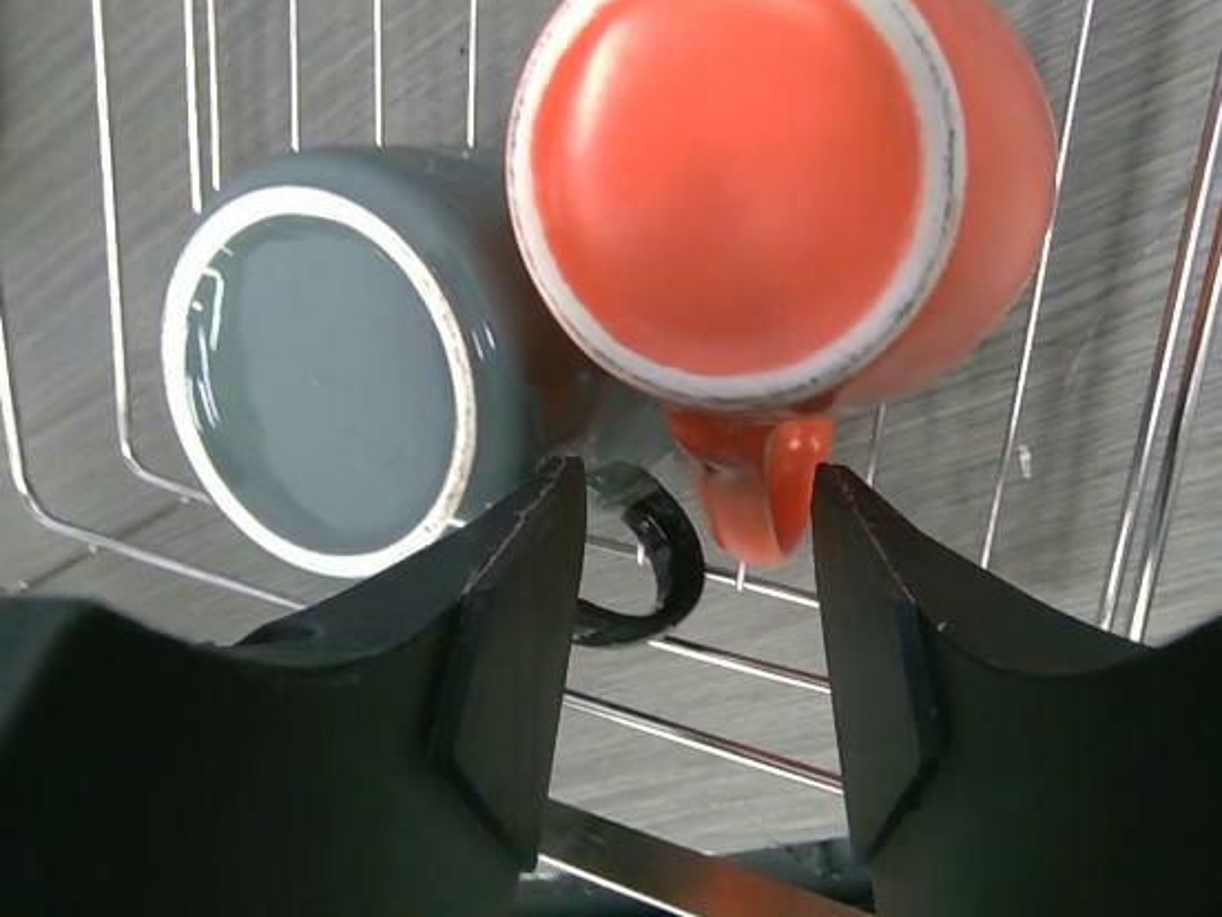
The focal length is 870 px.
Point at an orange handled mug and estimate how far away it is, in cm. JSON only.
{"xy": [780, 142], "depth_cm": 10.0}
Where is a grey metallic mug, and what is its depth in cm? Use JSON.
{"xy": [370, 373], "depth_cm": 15.0}
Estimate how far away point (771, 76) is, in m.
0.099
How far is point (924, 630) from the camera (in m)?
0.080
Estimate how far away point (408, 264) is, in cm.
13.9
